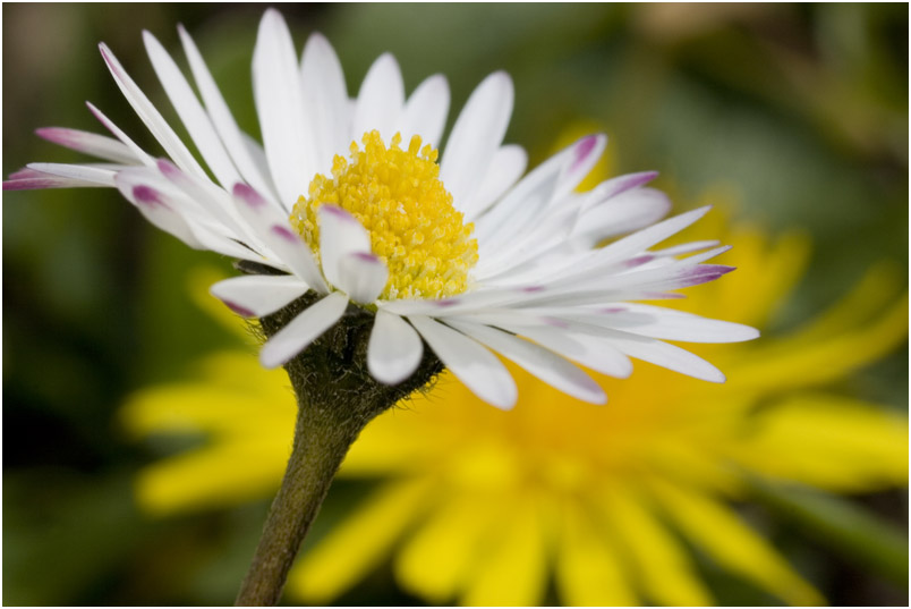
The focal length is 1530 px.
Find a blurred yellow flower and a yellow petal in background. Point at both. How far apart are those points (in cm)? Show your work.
Blurred yellow flower: at (570, 457), depth ≈ 7.0 cm
Yellow petal in background: at (734, 543), depth ≈ 6.7 cm
Gap in the image plane ≈ 0.8 cm
Depth gap = 7.0 − 6.7 = 0.3 cm
Distance = √(gap in the image plane² + depth gap²) = √(0.8² + 0.3²) = 0.9 cm
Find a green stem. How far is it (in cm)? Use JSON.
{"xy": [298, 500], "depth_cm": 4.0}
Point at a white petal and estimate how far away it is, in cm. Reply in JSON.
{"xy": [282, 110], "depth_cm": 4.9}
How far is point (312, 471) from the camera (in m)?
0.04
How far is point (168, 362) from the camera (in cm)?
8.0
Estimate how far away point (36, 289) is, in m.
0.08
